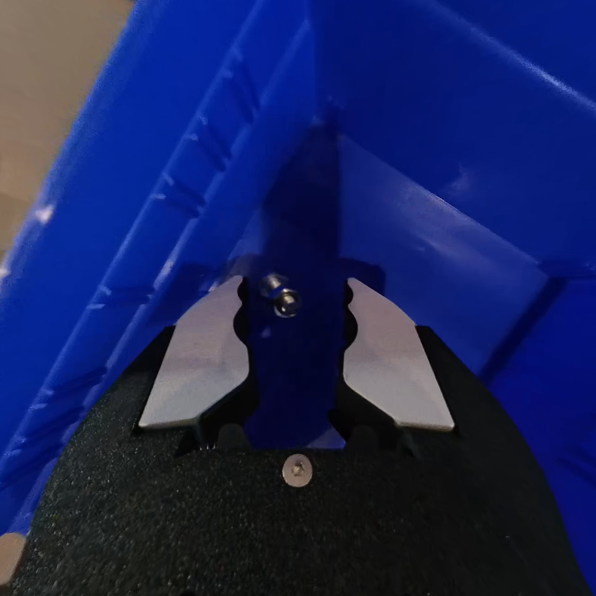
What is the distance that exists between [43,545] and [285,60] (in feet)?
0.509

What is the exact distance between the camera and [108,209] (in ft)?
0.245

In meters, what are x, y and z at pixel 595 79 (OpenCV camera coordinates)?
(0.084, -0.061, 0.070)

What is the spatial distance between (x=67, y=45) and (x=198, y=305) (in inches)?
8.09

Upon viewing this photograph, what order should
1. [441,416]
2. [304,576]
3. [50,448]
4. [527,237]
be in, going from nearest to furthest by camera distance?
[304,576] < [441,416] < [50,448] < [527,237]

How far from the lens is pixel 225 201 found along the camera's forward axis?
0.402 feet

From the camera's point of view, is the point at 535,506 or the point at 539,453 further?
the point at 539,453

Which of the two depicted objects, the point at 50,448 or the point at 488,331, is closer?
the point at 50,448

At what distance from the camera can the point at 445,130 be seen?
0.359 ft

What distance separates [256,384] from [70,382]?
8.5cm

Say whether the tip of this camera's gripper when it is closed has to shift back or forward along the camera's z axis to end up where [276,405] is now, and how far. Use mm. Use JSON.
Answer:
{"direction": "forward", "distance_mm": 26}

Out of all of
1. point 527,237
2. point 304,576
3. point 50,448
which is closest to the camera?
point 304,576

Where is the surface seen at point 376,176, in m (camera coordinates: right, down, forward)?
(0.048, -0.074, 0.152)

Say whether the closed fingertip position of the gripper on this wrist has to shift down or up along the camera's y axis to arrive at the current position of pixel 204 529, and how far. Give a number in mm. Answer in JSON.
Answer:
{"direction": "down", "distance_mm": 48}

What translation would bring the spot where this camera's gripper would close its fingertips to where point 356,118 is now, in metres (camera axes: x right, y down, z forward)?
(0.032, -0.086, -0.009)

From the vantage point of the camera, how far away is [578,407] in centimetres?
11.5

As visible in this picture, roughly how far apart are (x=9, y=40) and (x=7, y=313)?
0.223 metres

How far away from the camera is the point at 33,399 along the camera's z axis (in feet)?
0.298

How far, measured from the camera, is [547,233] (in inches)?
4.97

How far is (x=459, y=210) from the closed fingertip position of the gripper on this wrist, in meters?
0.107

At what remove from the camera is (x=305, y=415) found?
0.169 m

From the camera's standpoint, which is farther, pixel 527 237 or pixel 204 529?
pixel 527 237

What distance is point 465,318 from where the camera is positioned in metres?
0.156

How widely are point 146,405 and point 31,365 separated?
53 mm

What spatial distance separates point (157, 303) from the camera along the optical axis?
12.2 cm

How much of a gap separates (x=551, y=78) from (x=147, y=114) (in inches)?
4.65

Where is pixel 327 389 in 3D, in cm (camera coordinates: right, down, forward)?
(2.0, 6.1, 16.6)
